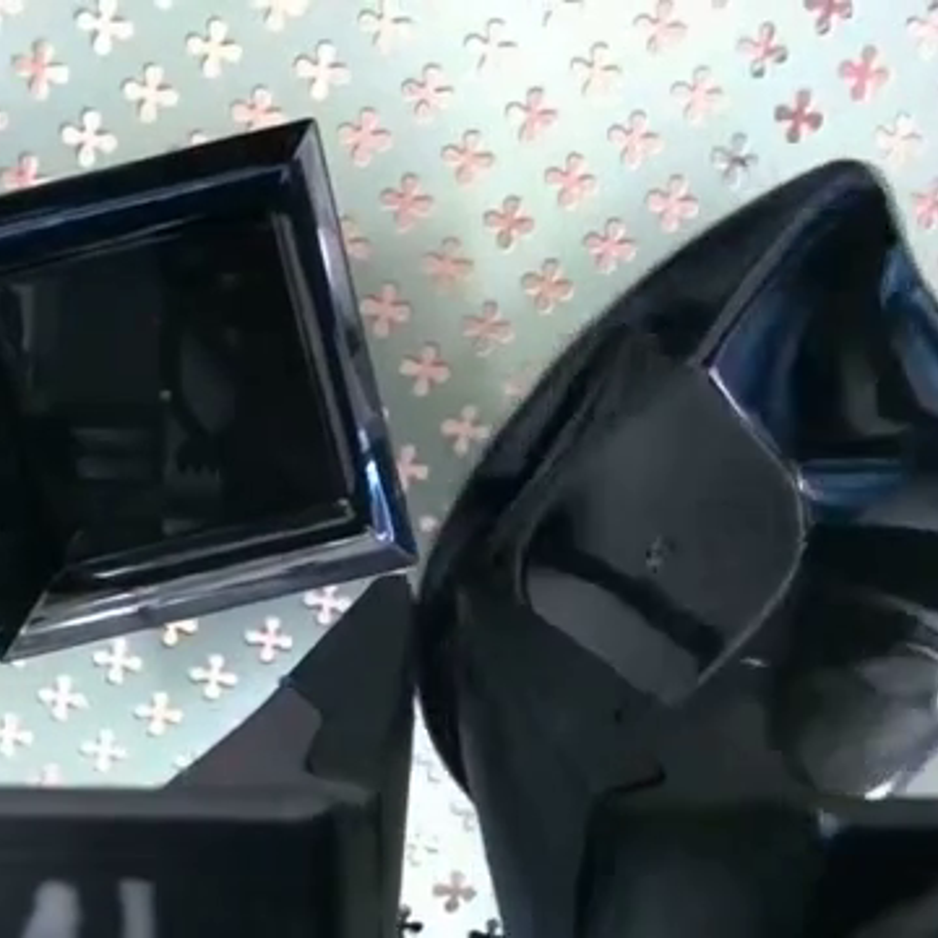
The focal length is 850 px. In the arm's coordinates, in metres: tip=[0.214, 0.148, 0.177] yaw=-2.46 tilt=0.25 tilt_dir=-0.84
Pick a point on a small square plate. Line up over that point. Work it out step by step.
Small square plate: pixel (118, 303)
Where the gripper would land: (435, 578)
Gap right in the picture ~ -0.047 m
Gap up in the picture ~ 0.042 m
Picture right, in the arm's axes = (cos(yaw), sin(yaw)) = (cos(-2.46), sin(-2.46)) = (-0.777, -0.630)
Picture up, in the arm's axes = (-sin(yaw), cos(yaw)) = (0.630, -0.777)
Move = gap right * picture right + gap up * picture up = -0.047 * (-0.777, -0.630) + 0.042 * (0.630, -0.777) = (0.063, -0.003) m
Target = tip + move = (0.214, 0.148) + (0.063, -0.003) = (0.277, 0.145) m
Distance to move = sqrt(0.063**2 + (-0.003)**2) = 0.063 m
Lined up to begin with (within 0.02 m)? 0.063 >= 0.02, so no
